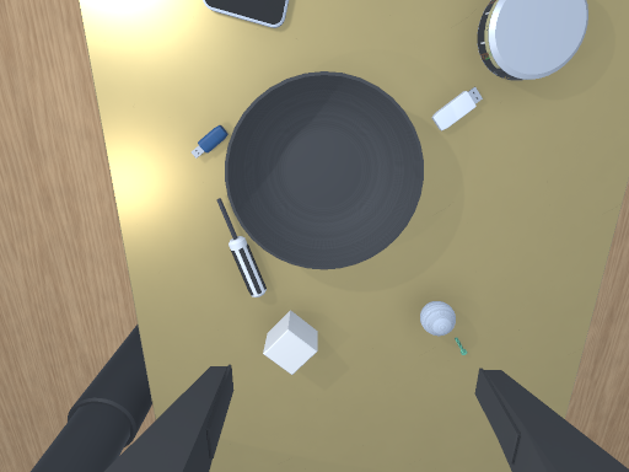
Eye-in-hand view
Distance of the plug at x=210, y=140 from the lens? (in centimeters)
approximately 39.9 centimeters
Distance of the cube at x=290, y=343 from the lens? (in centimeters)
approximately 44.2 centimeters
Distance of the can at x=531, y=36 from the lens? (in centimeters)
approximately 34.3 centimeters
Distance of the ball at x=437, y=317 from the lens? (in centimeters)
approximately 43.8 centimeters
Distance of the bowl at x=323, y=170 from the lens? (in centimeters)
approximately 41.5 centimeters
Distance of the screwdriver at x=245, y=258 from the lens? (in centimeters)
approximately 43.3 centimeters
